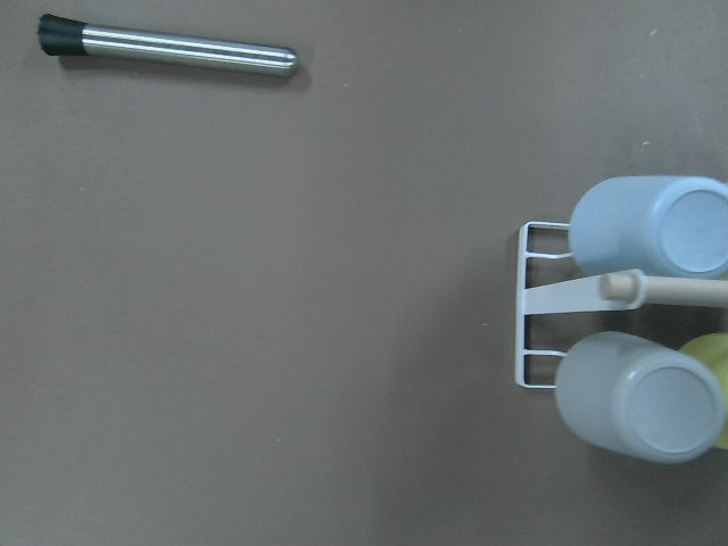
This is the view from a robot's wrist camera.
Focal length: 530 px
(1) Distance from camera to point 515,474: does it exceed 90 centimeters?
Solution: nope
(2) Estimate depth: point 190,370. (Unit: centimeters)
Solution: 41.6 centimeters
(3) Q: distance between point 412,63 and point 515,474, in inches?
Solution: 13.8 inches
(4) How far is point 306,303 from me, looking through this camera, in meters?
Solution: 0.426 meters
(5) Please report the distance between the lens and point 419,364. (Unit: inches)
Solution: 16.7 inches
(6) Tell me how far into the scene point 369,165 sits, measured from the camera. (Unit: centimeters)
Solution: 44.2 centimeters
